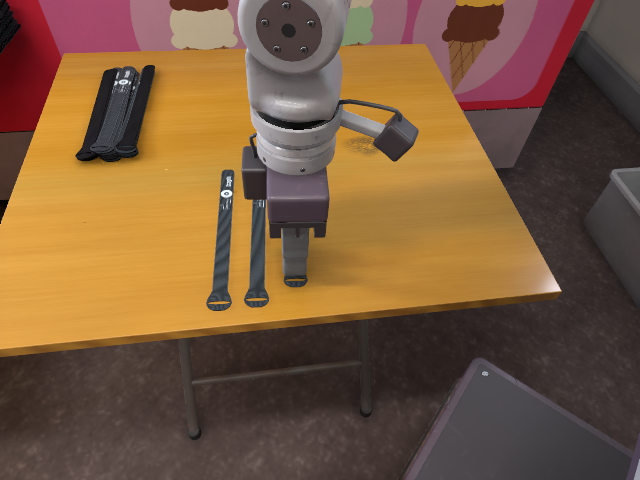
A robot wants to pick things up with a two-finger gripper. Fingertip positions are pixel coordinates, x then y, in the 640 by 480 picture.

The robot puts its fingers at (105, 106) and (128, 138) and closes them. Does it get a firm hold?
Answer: No

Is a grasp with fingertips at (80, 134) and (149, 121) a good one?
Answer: Yes

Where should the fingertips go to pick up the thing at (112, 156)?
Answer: [[84, 117], [152, 110]]

